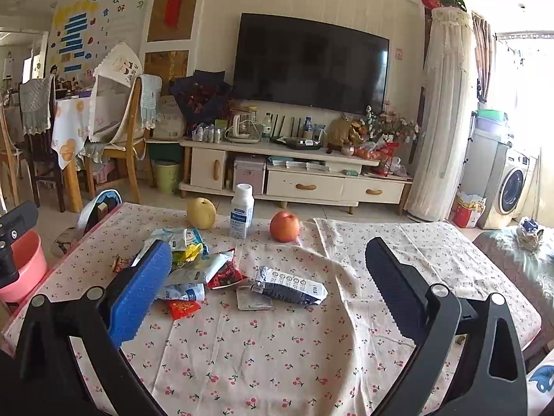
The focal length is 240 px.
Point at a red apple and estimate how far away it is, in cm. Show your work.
Position in the image: (284, 223)
Endpoints: (281, 242), (288, 211)
Size in pixels = sqrt((288 - 281)^2 + (242 - 211)^2) = 32 px
Physical size ≈ 8.0 cm
Distance = focal length * physical size / size in pixels = 240 * 8.0 / 32 = 60.0 cm
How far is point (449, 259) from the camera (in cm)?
52.5
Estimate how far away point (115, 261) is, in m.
0.395
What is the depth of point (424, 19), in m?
1.527
